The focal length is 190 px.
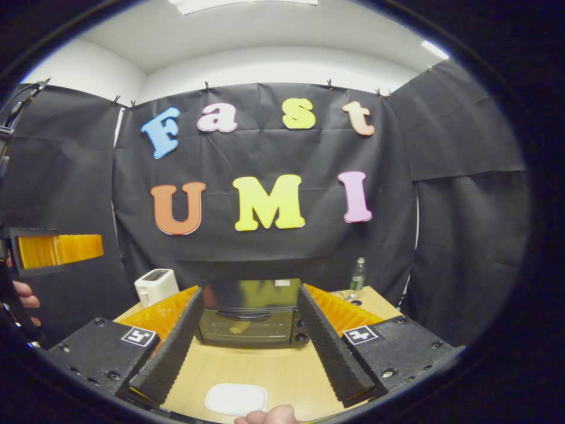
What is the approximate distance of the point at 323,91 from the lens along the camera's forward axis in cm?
97.2

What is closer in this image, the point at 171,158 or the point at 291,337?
the point at 291,337

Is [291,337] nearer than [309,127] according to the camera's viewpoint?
Yes

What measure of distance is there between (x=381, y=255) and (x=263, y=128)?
1.023 metres

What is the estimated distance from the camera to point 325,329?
0.085 m

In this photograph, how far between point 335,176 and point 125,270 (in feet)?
4.201

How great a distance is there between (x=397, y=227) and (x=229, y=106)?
1236 millimetres

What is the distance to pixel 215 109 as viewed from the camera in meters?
0.873

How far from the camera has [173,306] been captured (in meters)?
0.096

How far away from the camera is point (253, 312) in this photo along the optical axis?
16.43 inches

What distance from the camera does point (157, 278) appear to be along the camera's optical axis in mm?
605

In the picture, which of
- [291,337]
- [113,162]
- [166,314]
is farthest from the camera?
[113,162]

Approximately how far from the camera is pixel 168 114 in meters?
0.826

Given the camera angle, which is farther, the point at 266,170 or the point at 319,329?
the point at 266,170

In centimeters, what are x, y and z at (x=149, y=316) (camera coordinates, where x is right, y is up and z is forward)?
(-7.7, -7.3, 7.6)

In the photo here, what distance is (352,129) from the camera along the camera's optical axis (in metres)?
0.978

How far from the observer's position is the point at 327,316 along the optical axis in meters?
0.097

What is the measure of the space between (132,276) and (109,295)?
20.2 centimetres

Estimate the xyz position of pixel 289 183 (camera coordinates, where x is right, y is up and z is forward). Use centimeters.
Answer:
(4.0, 16.3, 93.9)

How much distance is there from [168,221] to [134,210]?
210 mm

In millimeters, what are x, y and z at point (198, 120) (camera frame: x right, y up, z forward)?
(-444, 596, 865)

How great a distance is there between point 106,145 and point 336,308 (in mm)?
1248

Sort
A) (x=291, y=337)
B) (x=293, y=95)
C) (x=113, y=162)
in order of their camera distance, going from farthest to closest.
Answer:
1. (x=293, y=95)
2. (x=113, y=162)
3. (x=291, y=337)
